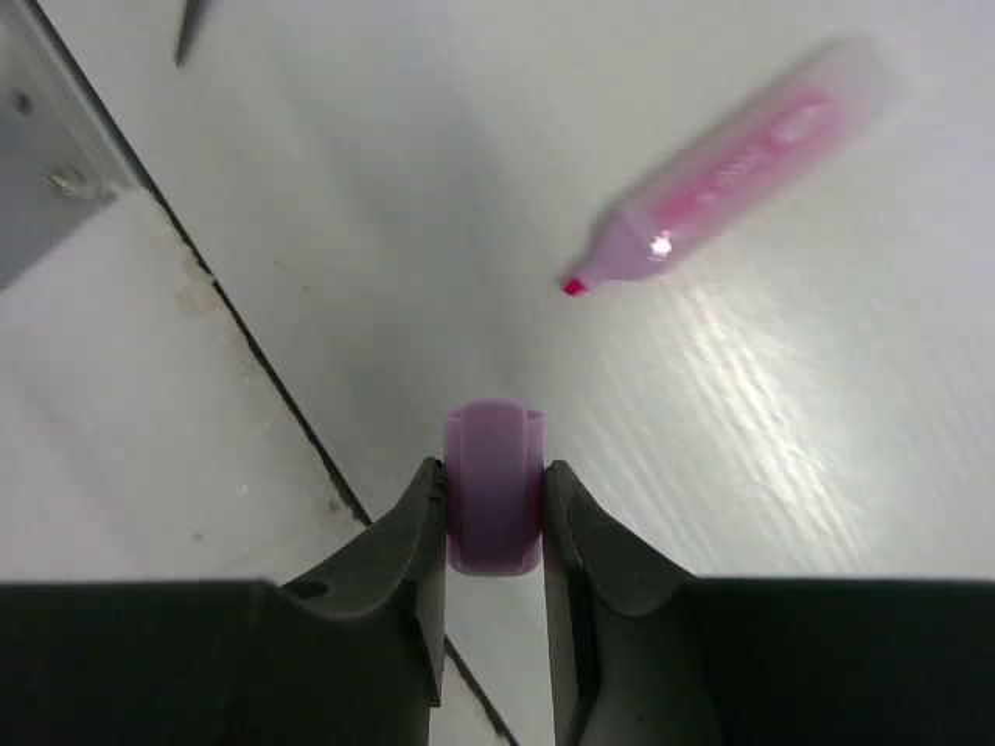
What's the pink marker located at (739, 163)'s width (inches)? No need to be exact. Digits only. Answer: 1
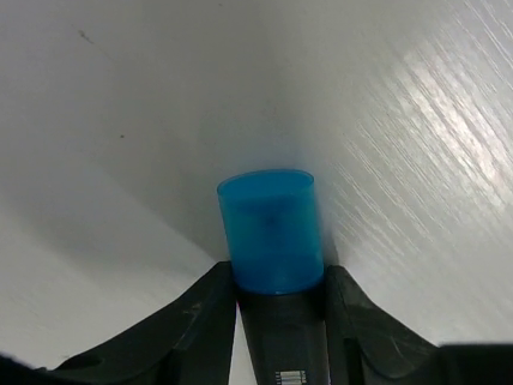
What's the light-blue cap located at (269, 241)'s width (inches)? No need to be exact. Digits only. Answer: 1
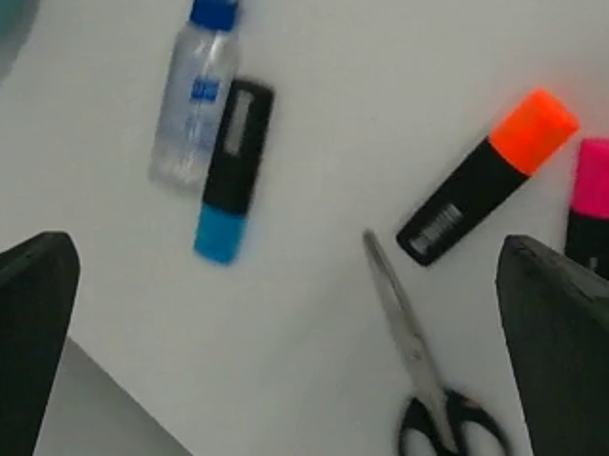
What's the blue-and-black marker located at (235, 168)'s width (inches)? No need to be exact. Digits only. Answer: 1
